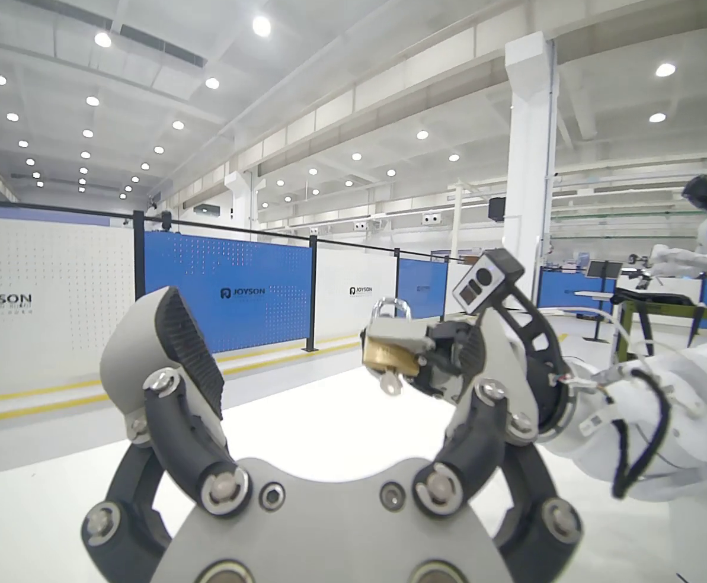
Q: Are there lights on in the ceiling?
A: Yes, many are on.
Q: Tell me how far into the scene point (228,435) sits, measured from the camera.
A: The camera is 16.7 in from point (228,435).
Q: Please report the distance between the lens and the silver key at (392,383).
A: That's 9.3 in.
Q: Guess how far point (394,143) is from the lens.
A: It's 283.7 in away.
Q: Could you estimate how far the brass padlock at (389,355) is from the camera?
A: Its depth is about 8.7 in.
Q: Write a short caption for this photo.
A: A robot gripper's view of another robot arm holding a padlock in a large, bright hall.
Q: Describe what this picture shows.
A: An open gripper is in the foreground above a white surface, with another robot arm holding a brass-coloured padlock, and blue and white partition panels stand behind them in a large indoor hall.
